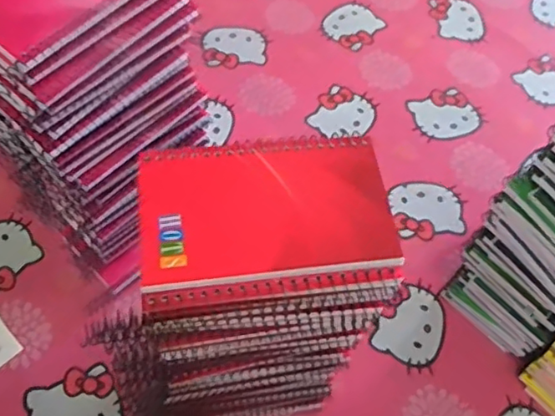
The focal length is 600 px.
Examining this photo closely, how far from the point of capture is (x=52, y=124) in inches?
15.74

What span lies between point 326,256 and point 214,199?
67 mm

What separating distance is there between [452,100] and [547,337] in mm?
328

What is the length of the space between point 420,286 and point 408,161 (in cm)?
15.3

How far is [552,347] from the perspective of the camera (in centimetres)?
50.4

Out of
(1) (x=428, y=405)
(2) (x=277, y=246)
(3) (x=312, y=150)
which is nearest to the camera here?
(2) (x=277, y=246)

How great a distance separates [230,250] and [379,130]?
1.443 ft

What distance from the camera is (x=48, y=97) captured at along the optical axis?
38.1 cm

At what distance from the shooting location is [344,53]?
76.1cm

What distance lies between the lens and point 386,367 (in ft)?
1.826

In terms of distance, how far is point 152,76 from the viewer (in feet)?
1.461

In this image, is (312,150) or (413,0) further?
(413,0)

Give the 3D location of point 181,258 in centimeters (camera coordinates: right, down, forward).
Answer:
(-4.8, 2.5, 29.8)

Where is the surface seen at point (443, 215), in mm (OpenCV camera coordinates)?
(180, 8, 644)

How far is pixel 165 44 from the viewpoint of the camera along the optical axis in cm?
43.2

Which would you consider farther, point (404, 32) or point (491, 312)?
point (404, 32)

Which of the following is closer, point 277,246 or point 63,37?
point 277,246

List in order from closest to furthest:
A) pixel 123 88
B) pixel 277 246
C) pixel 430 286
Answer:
1. pixel 277 246
2. pixel 123 88
3. pixel 430 286

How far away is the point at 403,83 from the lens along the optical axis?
736mm

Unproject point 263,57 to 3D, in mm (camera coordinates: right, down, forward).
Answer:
(-17, -190, 752)

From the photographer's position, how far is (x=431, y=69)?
75.1cm

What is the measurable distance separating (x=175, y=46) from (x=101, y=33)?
0.064 m

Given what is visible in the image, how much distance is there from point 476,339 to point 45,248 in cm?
43.8
